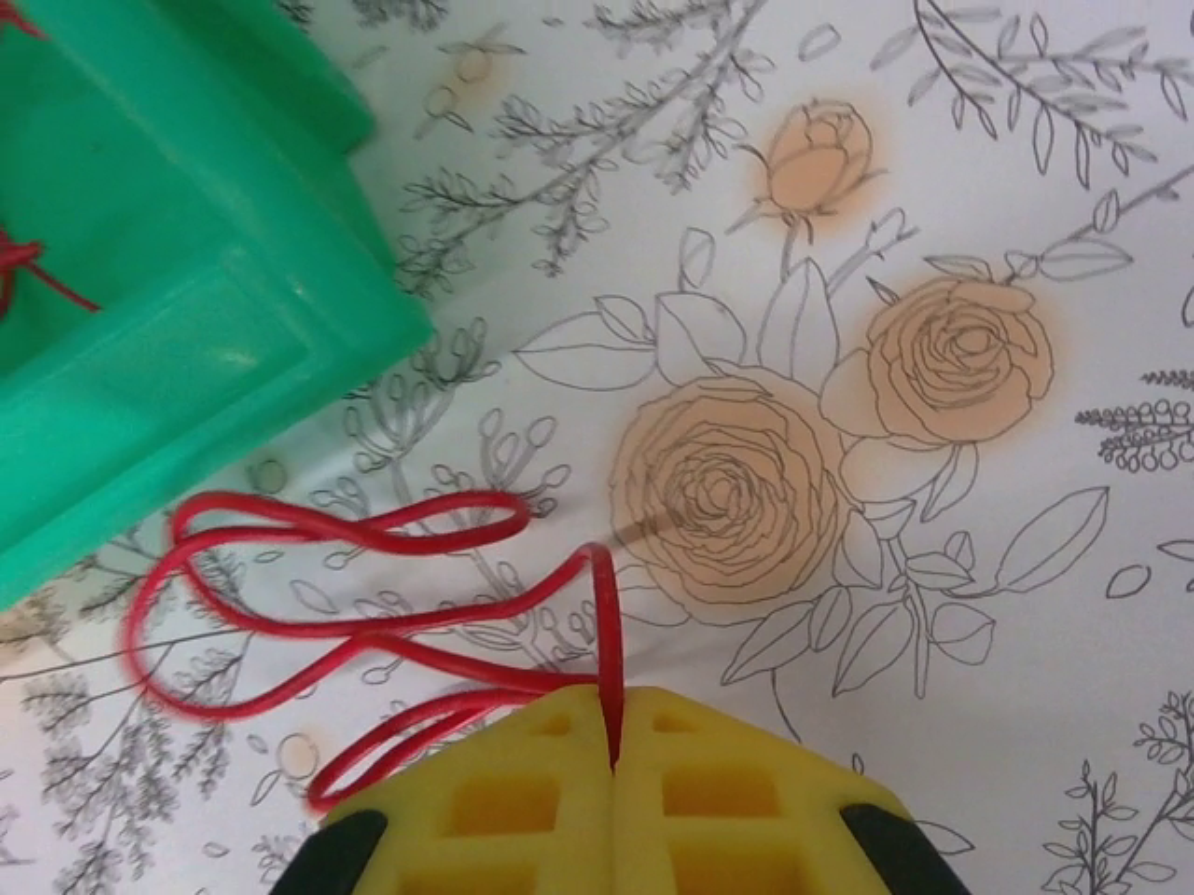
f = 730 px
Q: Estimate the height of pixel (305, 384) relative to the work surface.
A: 31 millimetres
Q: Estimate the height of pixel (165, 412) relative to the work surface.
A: 36 millimetres
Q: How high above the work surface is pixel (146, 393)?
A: 38 millimetres
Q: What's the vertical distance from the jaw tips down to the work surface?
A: 30 millimetres
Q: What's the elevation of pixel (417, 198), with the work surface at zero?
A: 0 millimetres
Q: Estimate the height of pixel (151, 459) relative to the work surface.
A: 33 millimetres
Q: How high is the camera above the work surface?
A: 122 millimetres
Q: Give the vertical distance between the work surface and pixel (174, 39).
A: 59 millimetres
